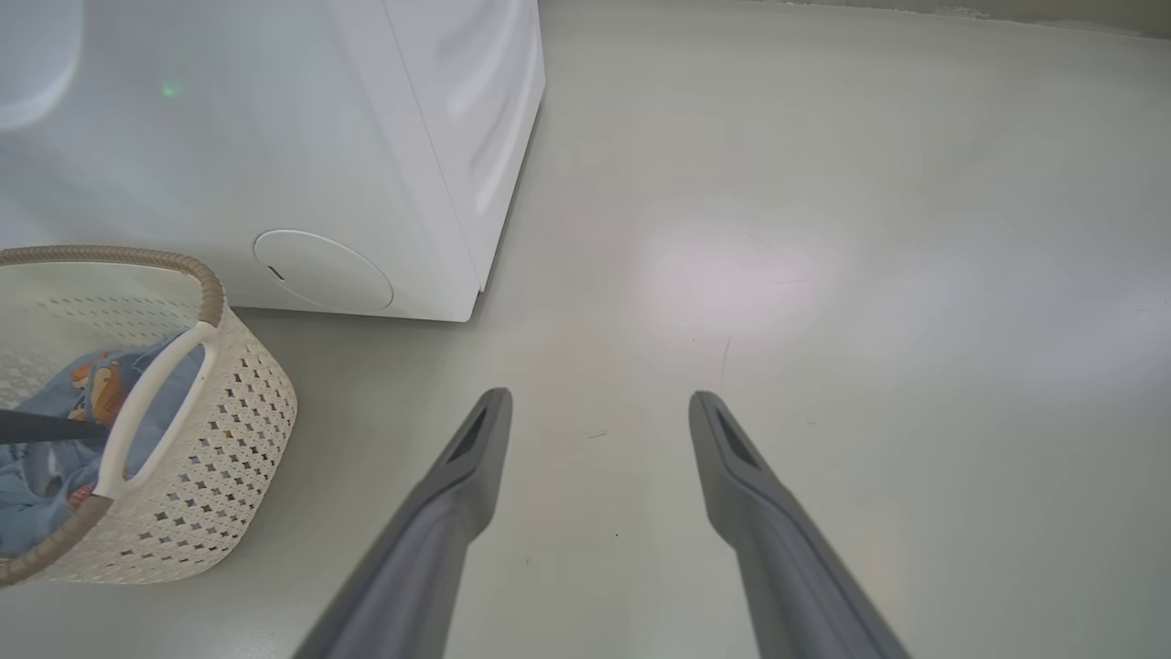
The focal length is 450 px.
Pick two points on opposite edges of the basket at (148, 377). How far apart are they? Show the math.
True size ≈ 21.7 cm
Edges: (148, 250), (148, 582)
Size in pixels = 582 - 250 = 332 px
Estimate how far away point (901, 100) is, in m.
0.59
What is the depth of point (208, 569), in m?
0.32
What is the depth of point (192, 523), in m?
0.27
